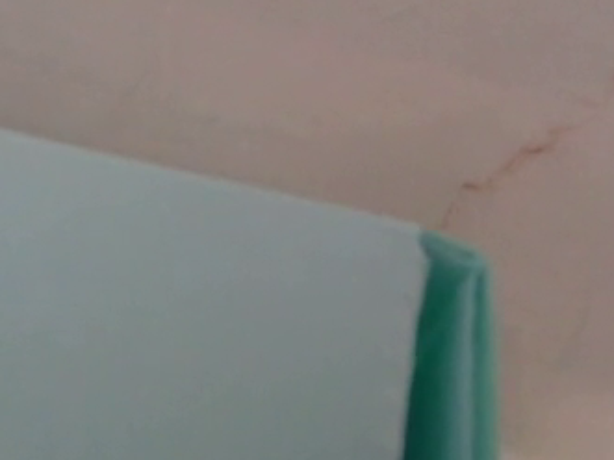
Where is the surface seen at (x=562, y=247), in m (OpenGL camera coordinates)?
(0.040, -0.003, -0.114)

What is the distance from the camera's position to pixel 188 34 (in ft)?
0.387

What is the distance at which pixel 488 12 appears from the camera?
0.114m

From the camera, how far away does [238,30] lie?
0.384ft

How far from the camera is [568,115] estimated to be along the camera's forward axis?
11.3 cm

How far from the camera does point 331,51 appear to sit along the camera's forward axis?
11.6 centimetres

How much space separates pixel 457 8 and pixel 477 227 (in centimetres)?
3.4

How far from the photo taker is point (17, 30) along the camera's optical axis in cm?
12.1

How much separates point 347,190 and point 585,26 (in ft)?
0.143

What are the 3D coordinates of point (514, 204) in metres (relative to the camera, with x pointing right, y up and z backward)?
(0.032, 0.004, -0.114)

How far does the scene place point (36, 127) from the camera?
0.397 ft

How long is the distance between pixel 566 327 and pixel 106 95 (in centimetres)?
8.3

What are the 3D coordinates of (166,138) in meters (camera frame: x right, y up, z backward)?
(-0.023, 0.015, -0.119)

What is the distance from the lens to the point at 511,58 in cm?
11.4

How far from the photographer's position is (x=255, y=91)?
4.62 inches

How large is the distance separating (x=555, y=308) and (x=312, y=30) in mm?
58
